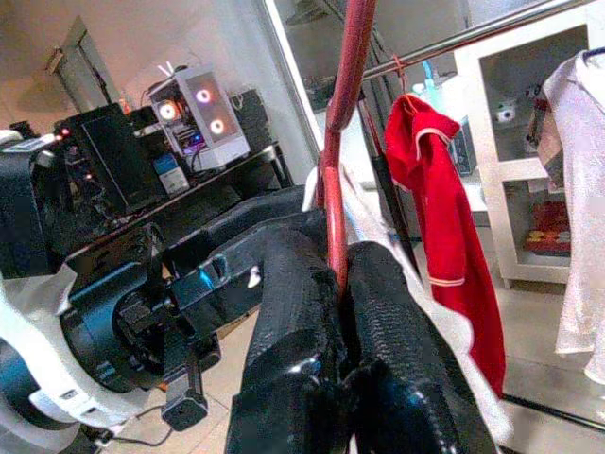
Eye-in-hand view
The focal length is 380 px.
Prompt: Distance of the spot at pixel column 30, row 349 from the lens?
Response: Around 13.6 centimetres.

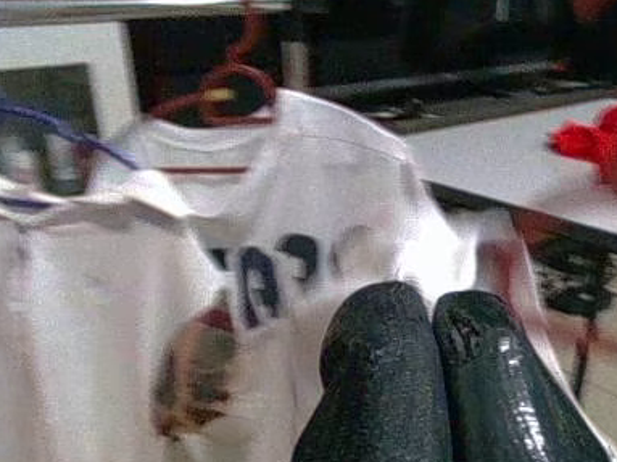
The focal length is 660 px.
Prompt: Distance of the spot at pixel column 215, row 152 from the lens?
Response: Around 68.7 centimetres.

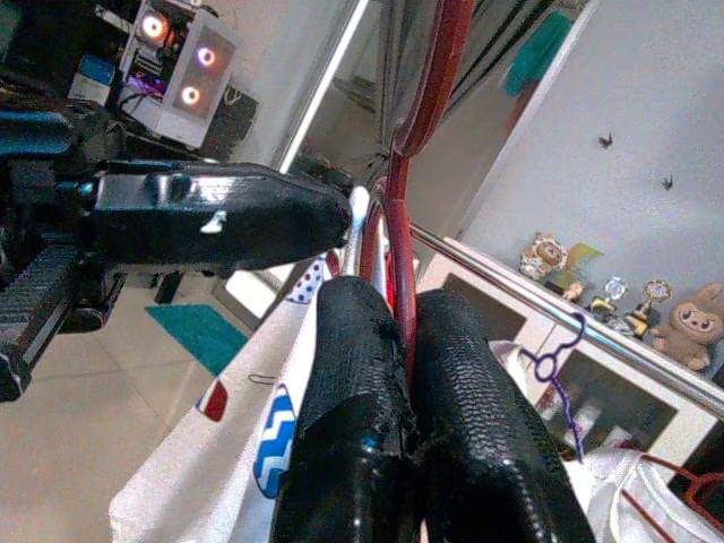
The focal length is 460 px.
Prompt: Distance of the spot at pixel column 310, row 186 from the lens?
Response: Around 14.1 centimetres.

